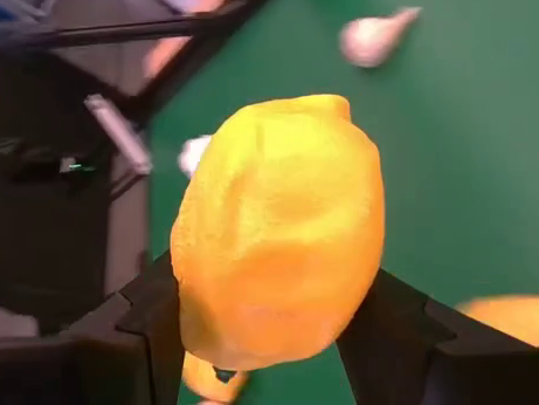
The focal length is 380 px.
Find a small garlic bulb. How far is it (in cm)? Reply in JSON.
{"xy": [372, 34], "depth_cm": 33.6}
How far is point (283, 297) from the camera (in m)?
0.08
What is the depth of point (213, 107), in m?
0.54
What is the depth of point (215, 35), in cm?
56.7
